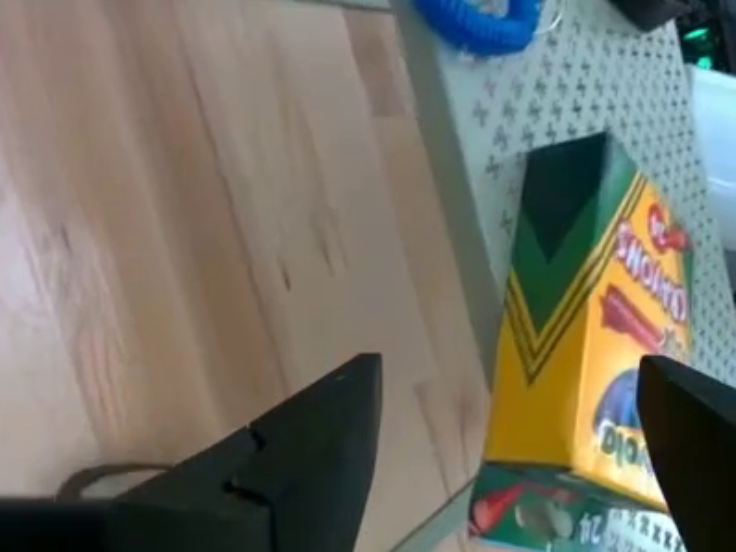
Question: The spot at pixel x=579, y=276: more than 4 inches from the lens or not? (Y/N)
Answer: Y

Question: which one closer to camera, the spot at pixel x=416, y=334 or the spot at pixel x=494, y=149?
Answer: the spot at pixel x=494, y=149

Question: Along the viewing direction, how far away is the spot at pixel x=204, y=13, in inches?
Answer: roughly 10.8 inches

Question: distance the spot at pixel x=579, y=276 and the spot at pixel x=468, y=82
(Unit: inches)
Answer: roughly 2.4 inches

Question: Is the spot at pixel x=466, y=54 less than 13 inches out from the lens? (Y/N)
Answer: Y

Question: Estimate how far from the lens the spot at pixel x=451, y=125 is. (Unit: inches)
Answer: roughly 6.3 inches

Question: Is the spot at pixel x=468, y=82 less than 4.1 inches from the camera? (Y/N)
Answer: N

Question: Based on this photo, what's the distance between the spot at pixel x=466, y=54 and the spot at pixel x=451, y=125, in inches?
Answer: roughly 0.9 inches

